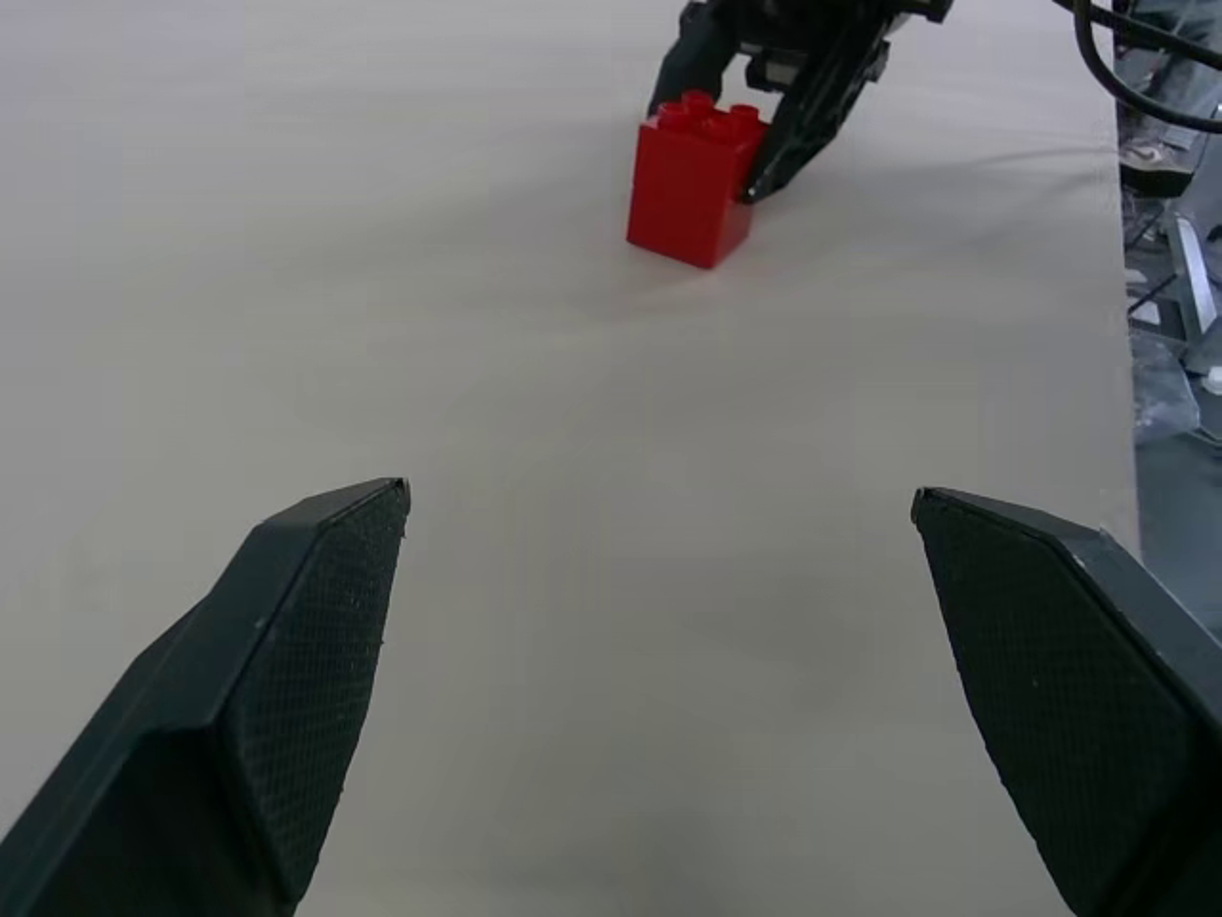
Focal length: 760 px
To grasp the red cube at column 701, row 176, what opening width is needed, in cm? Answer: Around 3.7 centimeters
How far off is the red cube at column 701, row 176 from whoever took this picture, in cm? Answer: Around 24.1 centimeters
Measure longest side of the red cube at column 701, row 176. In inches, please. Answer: Around 2.1 inches
